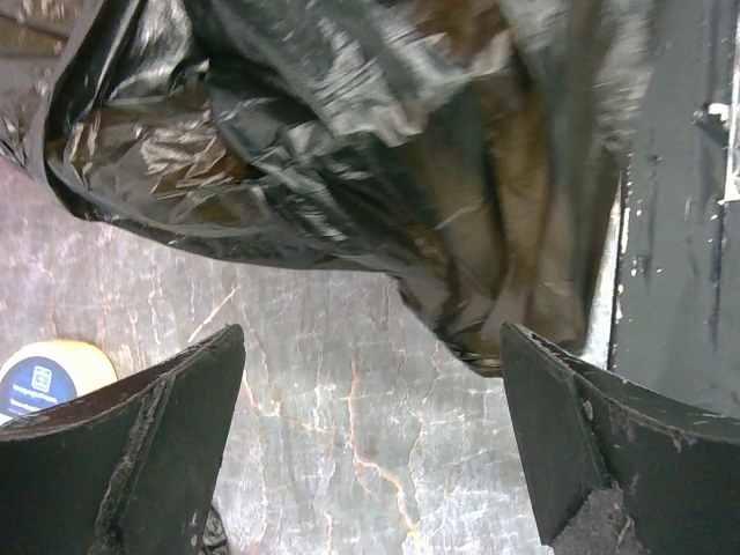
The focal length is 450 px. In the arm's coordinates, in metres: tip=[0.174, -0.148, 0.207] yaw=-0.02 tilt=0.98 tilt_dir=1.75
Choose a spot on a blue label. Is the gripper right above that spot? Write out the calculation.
Blue label: pixel (37, 384)
Going straight down, the gripper lands at: (446, 327)
Offset right in the picture ≈ -0.340 m
Offset up in the picture ≈ -0.050 m
Picture right, in the arm's axes = (cos(yaw), sin(yaw)) = (cos(-0.02), sin(-0.02)) = (1.000, -0.020)
Picture up, in the arm's axes = (-sin(yaw), cos(yaw)) = (0.020, 1.000)
Move = offset right * picture right + offset up * picture up = -0.340 * (1.000, -0.020) + (-0.050) * (0.020, 1.000) = (-0.341, -0.043) m
New position = tip + move = (0.174, -0.148) + (-0.341, -0.043) = (-0.167, -0.191) m
Distance to move = sqrt((-0.341)^2 + (-0.043)^2) = 0.344 m
Lined up (within 0.02 m)? 0.344 >= 0.02, so no
